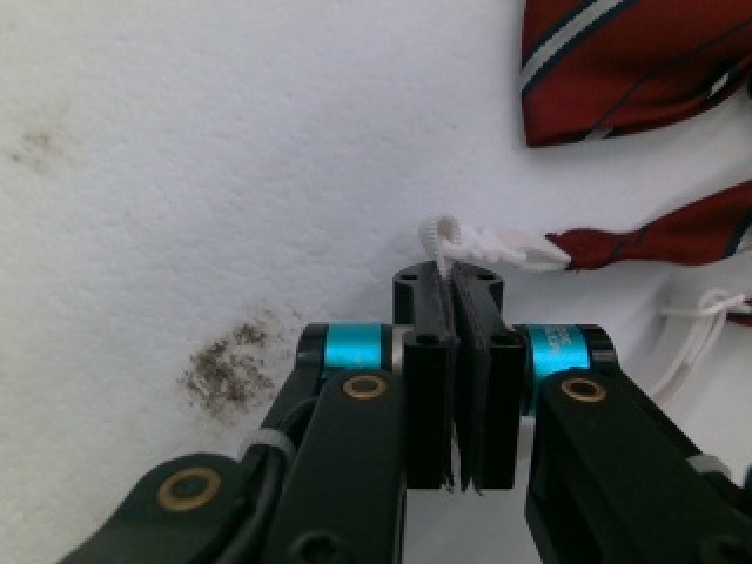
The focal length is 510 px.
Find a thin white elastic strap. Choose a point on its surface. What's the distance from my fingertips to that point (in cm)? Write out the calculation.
Where the fingertips would meet: pixel (438, 315), depth: about 11.4 cm
Thin white elastic strap: pixel (694, 320), depth: about 11.6 cm
Forward = object depth - fingertip depth = 11.6 - 11.4 = 0.2 cm
Right of the fingertips: about 5.9 cm
Down from the fingertips: about 0.1 cm
Straight-line distance = sqrt(forward^2 + right^2 + down^2) = sqrt(0.2^2 + 5.9^2 + 0.1^2) = 5.9 cm
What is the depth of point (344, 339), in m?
0.085
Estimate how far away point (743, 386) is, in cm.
11.7
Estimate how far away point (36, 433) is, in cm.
11.8
